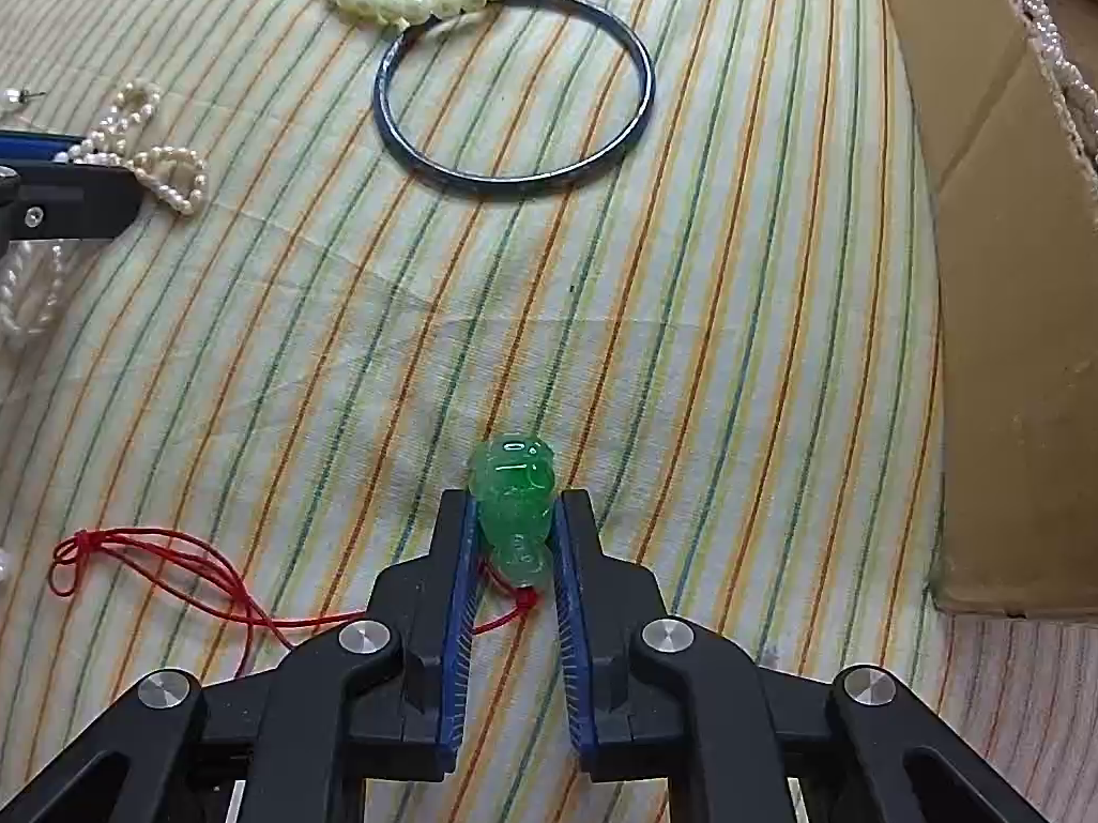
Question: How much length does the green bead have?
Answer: Approx. 0.028 m

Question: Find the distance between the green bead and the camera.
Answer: Approx. 0.119 m

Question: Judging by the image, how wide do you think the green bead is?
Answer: Approx. 0.013 m

